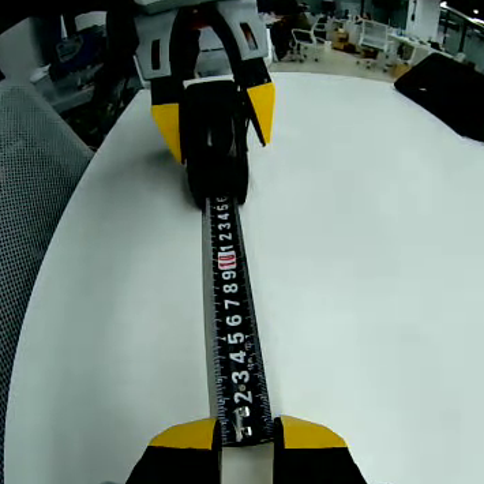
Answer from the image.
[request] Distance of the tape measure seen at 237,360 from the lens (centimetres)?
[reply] Approx. 13.4 cm.
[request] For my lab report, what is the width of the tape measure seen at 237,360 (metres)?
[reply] Approx. 0.024 m.
